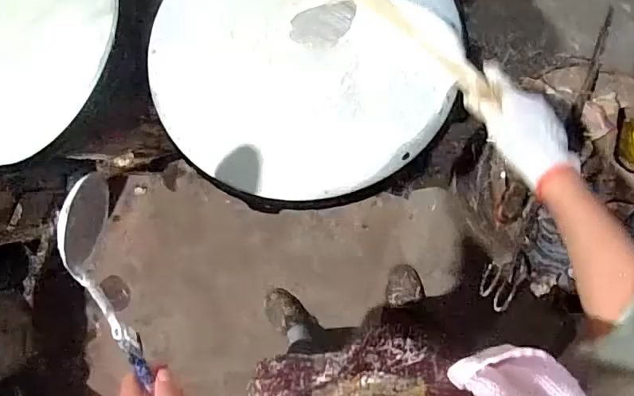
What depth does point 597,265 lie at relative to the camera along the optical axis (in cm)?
39.4

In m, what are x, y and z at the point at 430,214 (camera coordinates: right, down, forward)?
(0.311, 0.040, 1.332)

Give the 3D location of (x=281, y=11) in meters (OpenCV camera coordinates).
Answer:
(-0.041, -0.236, 0.584)

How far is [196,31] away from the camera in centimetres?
59.9

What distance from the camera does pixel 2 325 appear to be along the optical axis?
3.421 ft

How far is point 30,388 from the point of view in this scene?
4.189ft

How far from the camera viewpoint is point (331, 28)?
57.8cm

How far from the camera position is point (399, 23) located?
0.566 meters

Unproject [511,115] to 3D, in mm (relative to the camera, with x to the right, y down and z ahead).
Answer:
(212, -100, 511)

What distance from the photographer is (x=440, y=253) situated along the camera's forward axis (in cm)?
133.0

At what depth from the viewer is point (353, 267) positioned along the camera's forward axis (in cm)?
135.4

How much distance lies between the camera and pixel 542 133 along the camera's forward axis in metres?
0.487
